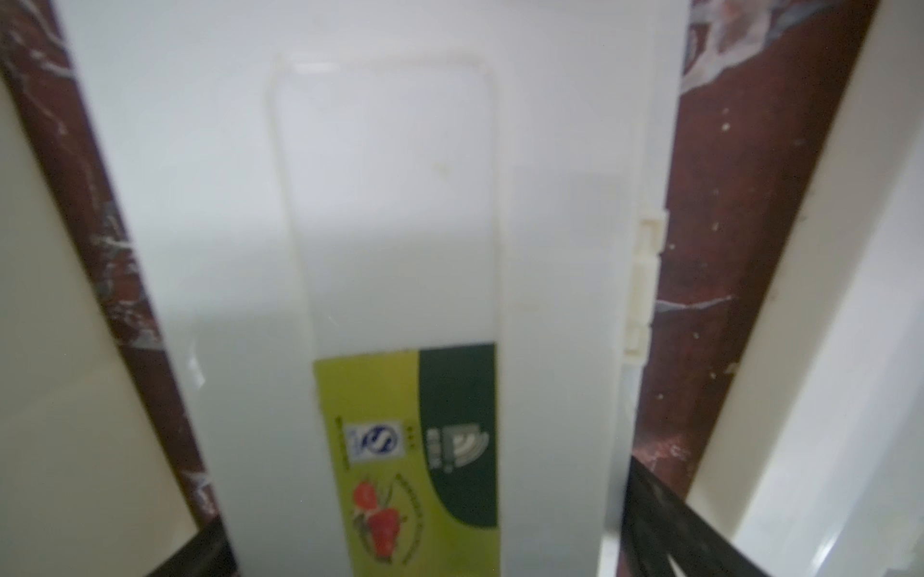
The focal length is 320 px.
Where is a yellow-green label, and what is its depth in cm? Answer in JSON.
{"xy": [409, 405], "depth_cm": 5.7}
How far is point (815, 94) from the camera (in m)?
0.08
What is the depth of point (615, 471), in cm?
8.0
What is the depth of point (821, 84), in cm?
7.9
